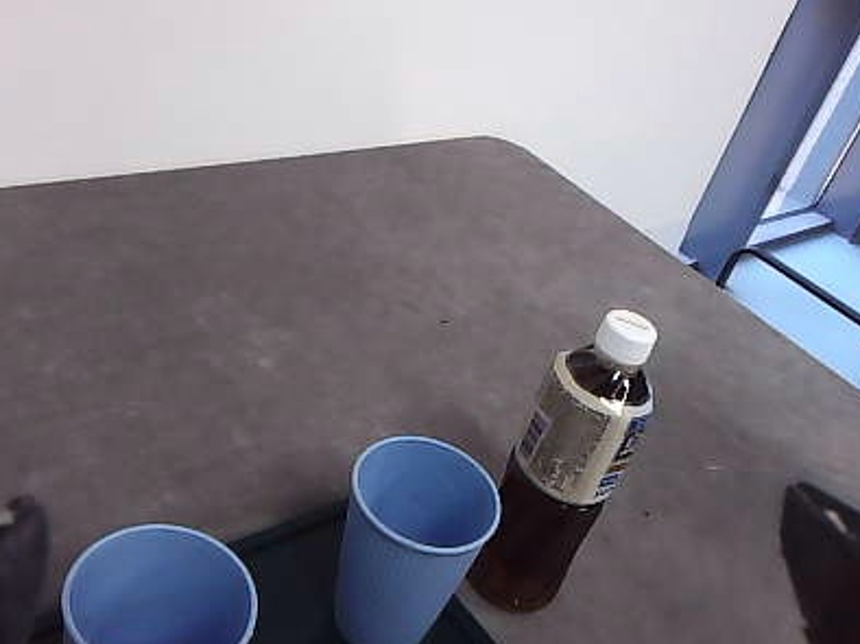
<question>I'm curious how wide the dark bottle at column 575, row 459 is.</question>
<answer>roughly 64 mm</answer>
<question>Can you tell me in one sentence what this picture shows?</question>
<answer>Two blue cups on a dark tray and a bottle of dark liquid with a white cap are on a greyish-brown table, with a white wall behind and a blue-framed window area to the right.</answer>
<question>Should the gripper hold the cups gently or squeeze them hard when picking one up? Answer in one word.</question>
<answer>Gently</answer>
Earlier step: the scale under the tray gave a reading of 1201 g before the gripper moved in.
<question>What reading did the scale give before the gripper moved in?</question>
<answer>The scale gave a reading of 1201 g.</answer>
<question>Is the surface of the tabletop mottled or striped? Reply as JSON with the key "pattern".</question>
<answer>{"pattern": "mottled"}</answer>
